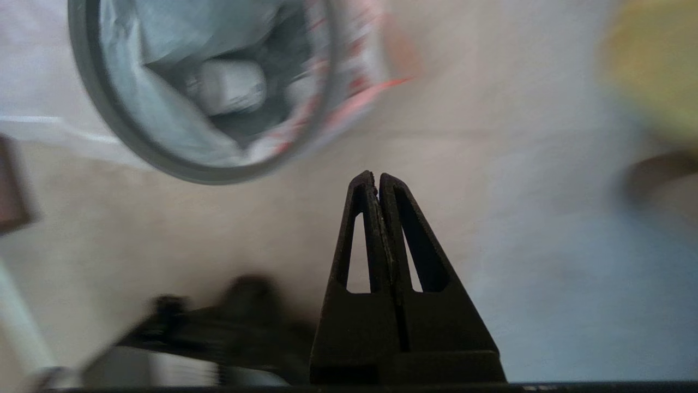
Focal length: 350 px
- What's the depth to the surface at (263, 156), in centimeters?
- 35.4 centimeters
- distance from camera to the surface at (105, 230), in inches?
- 29.0 inches
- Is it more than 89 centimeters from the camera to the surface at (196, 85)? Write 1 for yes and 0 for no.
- 0
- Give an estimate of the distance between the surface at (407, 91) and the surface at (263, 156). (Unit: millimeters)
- 307 millimeters
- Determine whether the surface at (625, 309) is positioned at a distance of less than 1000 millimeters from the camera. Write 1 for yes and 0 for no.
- 1
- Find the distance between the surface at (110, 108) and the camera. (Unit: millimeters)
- 352 millimeters
